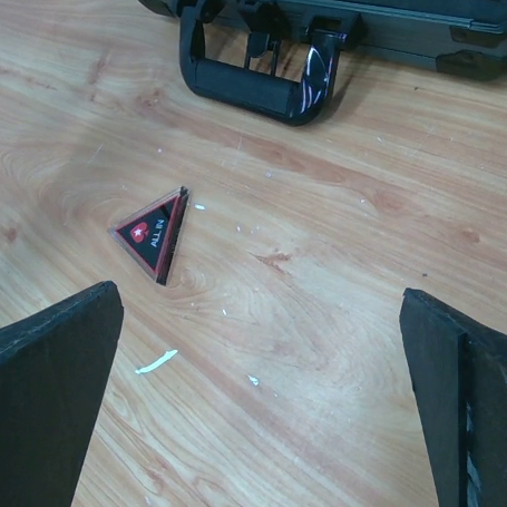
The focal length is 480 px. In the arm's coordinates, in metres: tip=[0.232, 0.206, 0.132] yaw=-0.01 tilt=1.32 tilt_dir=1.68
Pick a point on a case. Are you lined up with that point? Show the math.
Case: pixel (406, 17)
Going straight down, the gripper lands at: (365, 355)
Gap right in the picture: about 0.050 m
Gap up in the picture: about 0.159 m
Picture right, in the arm's axes = (cos(yaw), sin(yaw)) = (cos(-0.01), sin(-0.01)) = (1.000, -0.010)
Picture up, in the arm's axes = (-sin(yaw), cos(yaw)) = (0.010, 1.000)
Move = gap right * picture right + gap up * picture up = 0.050 * (1.000, -0.010) + 0.159 * (0.010, 1.000) = (0.052, 0.159) m
Target = tip + move = (0.232, 0.206) + (0.052, 0.159) = (0.284, 0.365) m
Distance to move = sqrt(0.052^2 + 0.159^2) = 0.167 m
Lined up (within 0.02 m)? 0.167 >= 0.02, so no
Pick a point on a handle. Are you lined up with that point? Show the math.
Handle: pixel (284, 99)
Going straight down, the gripper lands at: (365, 355)
Gap right in the picture: about -0.032 m
Gap up in the picture: about 0.157 m
Picture right, in the arm's axes = (cos(yaw), sin(yaw)) = (cos(-0.01), sin(-0.01)) = (1.000, -0.010)
Picture up, in the arm's axes = (-sin(yaw), cos(yaw)) = (0.010, 1.000)
Move = gap right * picture right + gap up * picture up = -0.032 * (1.000, -0.010) + 0.157 * (0.010, 1.000) = (-0.030, 0.157) m
Target = tip + move = (0.232, 0.206) + (-0.030, 0.157) = (0.202, 0.363) m
Distance to move = sqrt((-0.030)^2 + 0.157^2) = 0.160 m
Lined up (within 0.02 m)? 0.160 >= 0.02, so no
